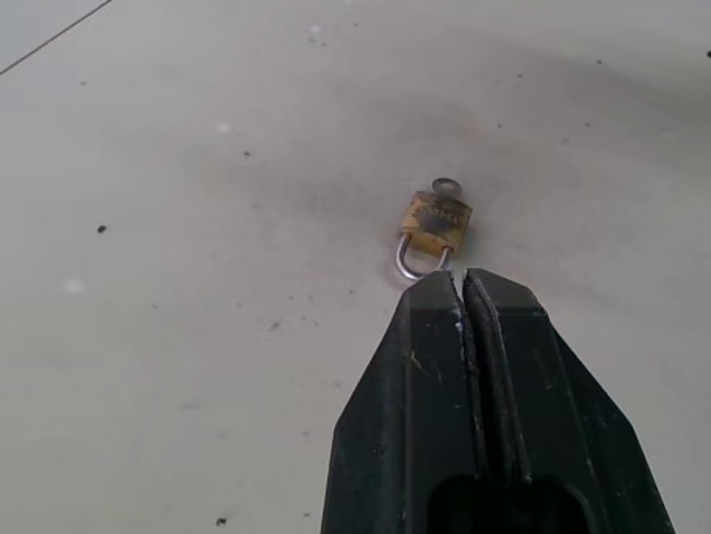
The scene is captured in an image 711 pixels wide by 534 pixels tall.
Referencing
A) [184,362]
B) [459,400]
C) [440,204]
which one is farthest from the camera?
[440,204]

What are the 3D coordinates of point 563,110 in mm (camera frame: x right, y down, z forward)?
(101, -76, 292)

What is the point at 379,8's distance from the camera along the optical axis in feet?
1.100

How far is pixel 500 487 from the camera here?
6.2 cm

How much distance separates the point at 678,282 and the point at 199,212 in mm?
186

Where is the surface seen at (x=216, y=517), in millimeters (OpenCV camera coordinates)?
(-37, 67, 171)

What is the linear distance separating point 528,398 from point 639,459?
0.013m

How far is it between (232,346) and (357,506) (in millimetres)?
147

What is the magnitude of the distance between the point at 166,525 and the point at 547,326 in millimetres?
134

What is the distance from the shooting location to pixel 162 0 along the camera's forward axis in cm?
32.3

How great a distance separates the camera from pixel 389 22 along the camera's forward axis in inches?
12.86

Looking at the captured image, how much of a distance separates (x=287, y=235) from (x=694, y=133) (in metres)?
0.209

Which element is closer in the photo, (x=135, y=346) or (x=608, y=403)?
(x=608, y=403)

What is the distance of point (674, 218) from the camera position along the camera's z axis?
0.253 metres

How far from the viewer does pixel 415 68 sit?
302mm

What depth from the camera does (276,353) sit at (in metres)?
0.202

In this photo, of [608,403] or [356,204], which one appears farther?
[356,204]

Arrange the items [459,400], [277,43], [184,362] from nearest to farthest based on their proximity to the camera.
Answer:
[459,400], [184,362], [277,43]

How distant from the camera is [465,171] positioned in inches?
10.23

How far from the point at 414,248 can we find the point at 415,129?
2.70 inches

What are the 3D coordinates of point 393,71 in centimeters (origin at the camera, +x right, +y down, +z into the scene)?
(1.9, -9.6, 29.9)

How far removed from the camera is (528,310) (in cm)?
7.6
